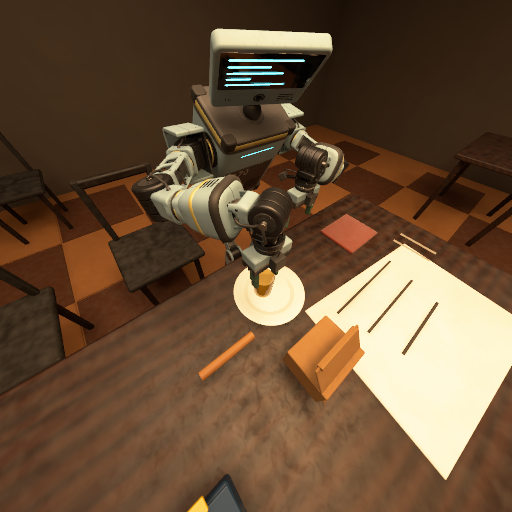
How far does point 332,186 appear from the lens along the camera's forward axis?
8.741 feet

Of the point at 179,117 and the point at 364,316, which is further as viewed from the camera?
the point at 179,117

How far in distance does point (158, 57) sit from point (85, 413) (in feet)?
10.52

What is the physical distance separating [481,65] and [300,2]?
253.1cm

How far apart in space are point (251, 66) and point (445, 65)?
398.1 centimetres

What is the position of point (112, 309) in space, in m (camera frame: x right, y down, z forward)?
(-1.086, 0.405, 1.439)

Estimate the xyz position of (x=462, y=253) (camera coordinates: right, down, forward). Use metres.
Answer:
(0.937, -0.011, 0.863)

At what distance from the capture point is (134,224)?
2044 millimetres

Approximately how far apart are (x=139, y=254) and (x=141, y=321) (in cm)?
72.6

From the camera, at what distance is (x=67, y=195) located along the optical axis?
2.35 metres

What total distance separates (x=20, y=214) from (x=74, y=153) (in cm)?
88.5

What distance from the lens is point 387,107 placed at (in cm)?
328.1

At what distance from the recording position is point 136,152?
2.57 meters

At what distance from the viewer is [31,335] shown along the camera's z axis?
884 mm

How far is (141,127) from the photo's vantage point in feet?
8.02

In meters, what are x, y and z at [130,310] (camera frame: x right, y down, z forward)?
(-0.950, 0.412, 1.438)

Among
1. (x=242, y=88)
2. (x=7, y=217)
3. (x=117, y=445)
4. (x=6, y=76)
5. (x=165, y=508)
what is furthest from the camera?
(x=7, y=217)

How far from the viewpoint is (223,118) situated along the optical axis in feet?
2.17

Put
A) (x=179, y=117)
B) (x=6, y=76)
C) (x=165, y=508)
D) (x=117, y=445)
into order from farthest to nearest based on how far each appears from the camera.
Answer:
1. (x=179, y=117)
2. (x=6, y=76)
3. (x=117, y=445)
4. (x=165, y=508)

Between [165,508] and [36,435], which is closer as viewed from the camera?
[165,508]

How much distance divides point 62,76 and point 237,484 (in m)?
3.21

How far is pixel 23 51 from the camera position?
1632 mm
